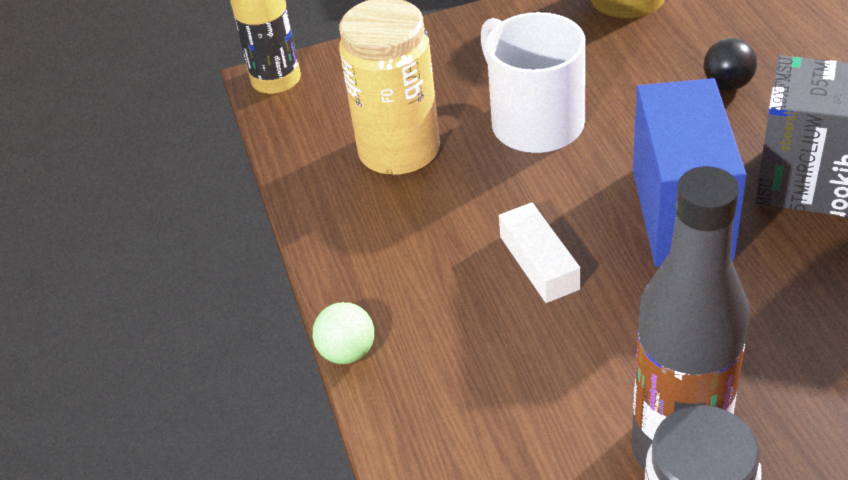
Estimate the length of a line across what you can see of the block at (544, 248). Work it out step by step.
Actual size ≈ 3.4 cm
Edges: (520, 265), (558, 239)
Size in pixels = √((558 - 520)² + (265 - 239)²) = 46 px
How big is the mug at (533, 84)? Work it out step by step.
Actual size ≈ 11.2 cm
Edges: (533, 13), (533, 151)
Size in pixels = 151 - 13 = 138 px
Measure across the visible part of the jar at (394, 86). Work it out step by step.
Actual size ≈ 6.6 cm
Edges: (347, 91), (432, 82)
Size in pixels = √((432 - 347)² + (91 - 82)²) = 85 px
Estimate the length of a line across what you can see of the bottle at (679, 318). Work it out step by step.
Actual size ≈ 5.8 cm
Edges: (639, 315), (747, 323)
Size in pixels = √((747 - 639)² + (323 - 315)²) = 108 px
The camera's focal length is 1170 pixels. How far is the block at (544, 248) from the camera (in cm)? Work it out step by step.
Distance = focal length · actual size / size in pixels = 1170 · 3.4 / 46 = 86.5 cm
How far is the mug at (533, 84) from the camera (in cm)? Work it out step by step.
Distance = focal length · actual size / size in pixels = 1170 · 11.2 / 138 = 95.0 cm
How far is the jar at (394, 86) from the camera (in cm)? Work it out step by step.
Distance = focal length · actual size / size in pixels = 1170 · 6.6 / 85 = 90.8 cm
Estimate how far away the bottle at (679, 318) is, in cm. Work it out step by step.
Distance = focal length · actual size / size in pixels = 1170 · 5.8 / 108 = 62.8 cm
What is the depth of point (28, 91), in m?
2.13
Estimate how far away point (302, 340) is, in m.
1.67
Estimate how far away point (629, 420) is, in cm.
76.9
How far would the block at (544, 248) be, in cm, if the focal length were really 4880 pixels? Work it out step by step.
Distance = focal length · actual size / size in pixels = 4880 · 3.4 / 46 = 360.7 cm
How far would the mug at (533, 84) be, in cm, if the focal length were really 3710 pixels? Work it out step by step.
Distance = focal length · actual size / size in pixels = 3710 · 11.2 / 138 = 301.1 cm
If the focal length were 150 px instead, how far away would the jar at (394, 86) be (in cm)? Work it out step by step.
Distance = focal length · actual size / size in pixels = 150 · 6.6 / 85 = 11.6 cm
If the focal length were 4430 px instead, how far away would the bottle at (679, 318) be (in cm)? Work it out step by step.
Distance = focal length · actual size / size in pixels = 4430 · 5.8 / 108 = 237.9 cm
